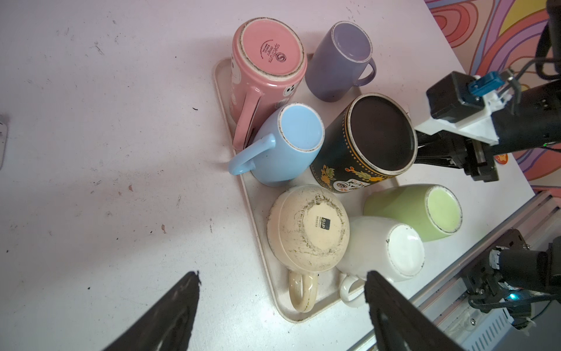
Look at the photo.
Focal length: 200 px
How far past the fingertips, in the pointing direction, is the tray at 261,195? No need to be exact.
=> 19 cm or so.
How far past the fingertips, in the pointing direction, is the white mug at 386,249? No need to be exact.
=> 9 cm or so.
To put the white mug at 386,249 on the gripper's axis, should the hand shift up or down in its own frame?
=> For pointing at the white mug at 386,249, the required vertical shift in the tool frame is down.
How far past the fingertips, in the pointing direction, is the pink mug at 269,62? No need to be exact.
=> 18 cm or so.
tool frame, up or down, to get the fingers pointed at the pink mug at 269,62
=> To aim directly at the pink mug at 269,62, the end effector must shift, in its own frame, up.
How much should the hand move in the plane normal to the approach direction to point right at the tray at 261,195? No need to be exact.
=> In the end effector's frame, pointing the fingers straight at the tray at 261,195 calls for a shift of 3 cm left and 7 cm down.
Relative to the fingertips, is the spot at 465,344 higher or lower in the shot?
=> In the shot, the spot at 465,344 appears lower than the fingertips.
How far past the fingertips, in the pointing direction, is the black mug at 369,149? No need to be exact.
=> 15 cm or so.
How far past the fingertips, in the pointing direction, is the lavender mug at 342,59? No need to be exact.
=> 27 cm or so.
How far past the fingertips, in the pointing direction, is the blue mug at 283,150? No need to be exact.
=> 14 cm or so.
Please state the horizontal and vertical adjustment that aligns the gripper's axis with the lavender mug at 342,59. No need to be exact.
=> The gripper should go 9 cm right and 10 cm up.
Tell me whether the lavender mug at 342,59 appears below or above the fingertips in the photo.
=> In the photo, the lavender mug at 342,59 is above the fingertips.
